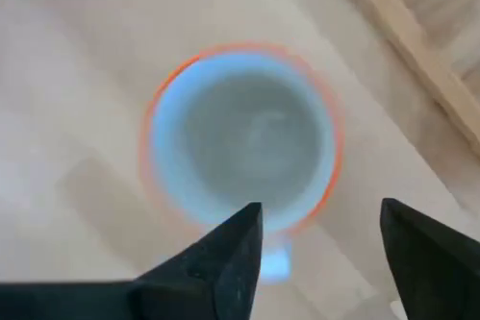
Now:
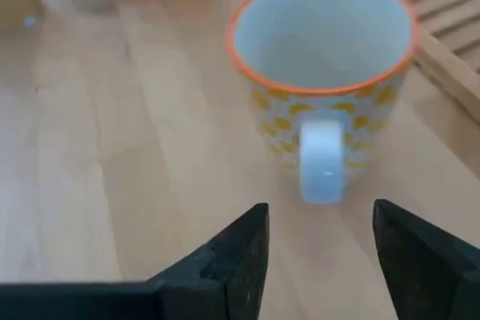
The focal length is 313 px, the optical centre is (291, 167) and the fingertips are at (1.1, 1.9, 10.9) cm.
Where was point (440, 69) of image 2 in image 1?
[374, 9]
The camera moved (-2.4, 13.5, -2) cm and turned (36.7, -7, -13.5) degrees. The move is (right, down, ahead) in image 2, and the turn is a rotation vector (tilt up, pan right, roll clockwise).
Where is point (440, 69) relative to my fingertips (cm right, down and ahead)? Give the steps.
Same point in image 1: (374, 9)
Lens distortion: small
With the camera's turn undone = (374, 9) rotated by (-36.7, 7, 13.5) degrees = (419, 245)
Shift in y = 245 - 69 = 176 px
Pixels from centre = 245 - 167 = 78 px
Depth = (focal length × move down - pixels from centre × move ahead) / shift = (313 × 13.5 - 78 × (-2)) / 176 = (4225.5 - (-156)) / 176 = 4381.5 / 176 = 24.9 cm
Right of the camera = (x - centre x) × depth / focal length = (440 - 291) × 24.9 / 313 = 11.9 cm
Down from the camera = (y - centre y) × depth / focal length = (69 - 167) × 24.9 / 313 = -7.8 cm
From the fingertips = (right, down, depth) - fingertips = (11.9, -7.8, 24.9) - (1.1, 1.9, 10.9) = (10.8, -9.7, 14.0) cm
Is that point where the fingertips would close? no
